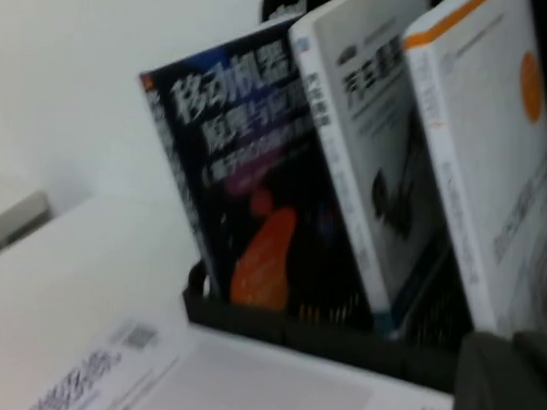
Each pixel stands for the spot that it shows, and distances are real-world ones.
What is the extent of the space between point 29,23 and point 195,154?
0.432m

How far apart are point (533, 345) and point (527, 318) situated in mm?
358

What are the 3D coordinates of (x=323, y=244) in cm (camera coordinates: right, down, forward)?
(4.1, 3.2, 54.6)

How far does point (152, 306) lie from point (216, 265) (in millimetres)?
159

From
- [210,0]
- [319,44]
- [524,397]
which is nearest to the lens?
[524,397]

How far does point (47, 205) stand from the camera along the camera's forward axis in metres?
0.947

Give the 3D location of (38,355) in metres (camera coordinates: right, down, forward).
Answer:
(-0.201, 0.129, 0.561)

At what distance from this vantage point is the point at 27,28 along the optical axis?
30.46 inches

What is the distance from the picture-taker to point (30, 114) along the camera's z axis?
0.856 meters

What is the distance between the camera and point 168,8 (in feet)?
2.191

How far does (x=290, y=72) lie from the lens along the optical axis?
0.505m

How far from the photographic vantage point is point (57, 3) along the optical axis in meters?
0.731

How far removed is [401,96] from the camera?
48.5 cm

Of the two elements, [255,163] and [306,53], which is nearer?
[306,53]

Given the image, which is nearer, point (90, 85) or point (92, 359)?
point (92, 359)

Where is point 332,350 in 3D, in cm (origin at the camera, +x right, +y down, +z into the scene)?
(3.7, 9.2, 41.8)

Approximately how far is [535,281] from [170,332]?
0.258 m

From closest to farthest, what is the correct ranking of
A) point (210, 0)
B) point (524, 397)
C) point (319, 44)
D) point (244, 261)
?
point (524, 397), point (319, 44), point (244, 261), point (210, 0)

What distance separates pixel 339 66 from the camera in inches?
15.94

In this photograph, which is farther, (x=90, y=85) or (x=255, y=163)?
(x=90, y=85)

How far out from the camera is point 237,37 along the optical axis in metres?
0.464

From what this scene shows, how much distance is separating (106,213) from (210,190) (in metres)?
0.356

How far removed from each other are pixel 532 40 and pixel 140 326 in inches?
13.67
